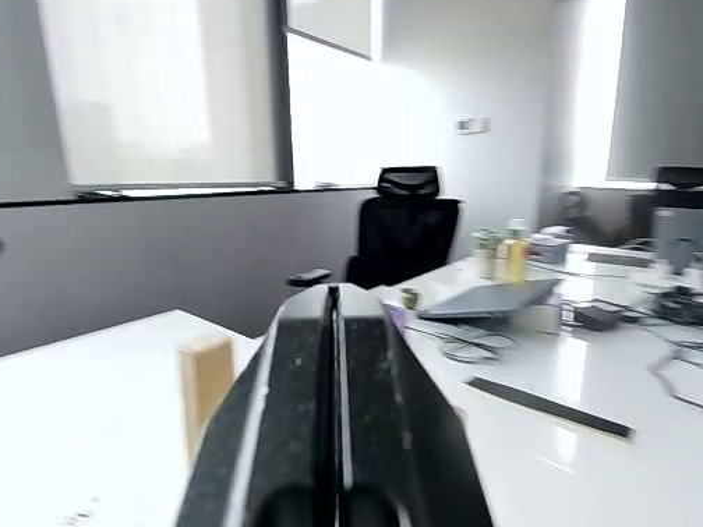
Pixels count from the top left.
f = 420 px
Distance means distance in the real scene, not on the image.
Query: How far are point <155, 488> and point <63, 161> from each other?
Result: 121.1 centimeters
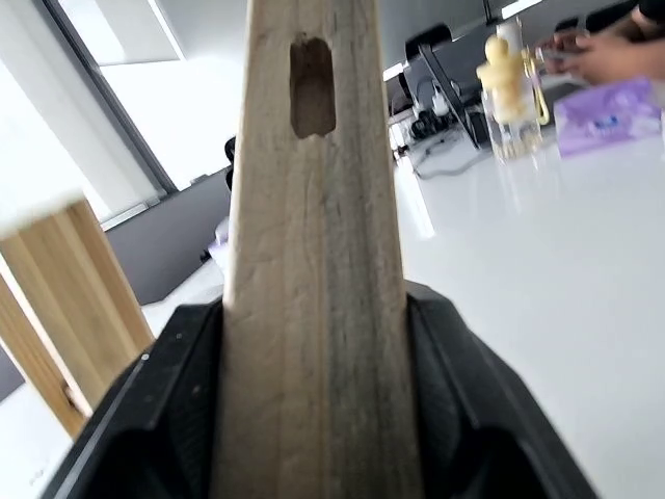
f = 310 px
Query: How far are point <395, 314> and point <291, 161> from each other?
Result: 4.7 centimeters
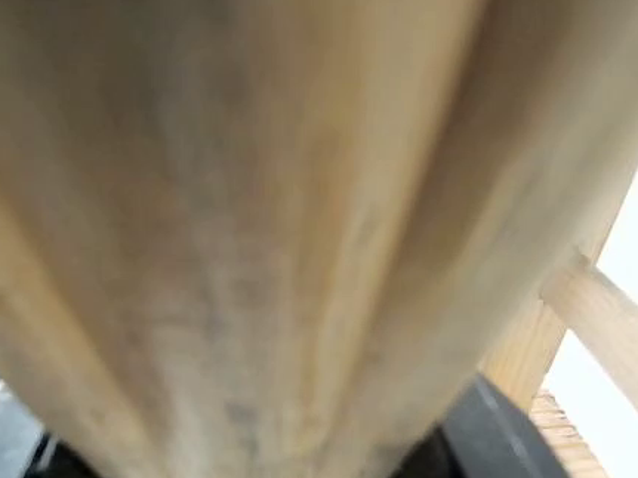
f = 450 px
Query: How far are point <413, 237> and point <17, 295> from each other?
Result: 4.0 centimeters
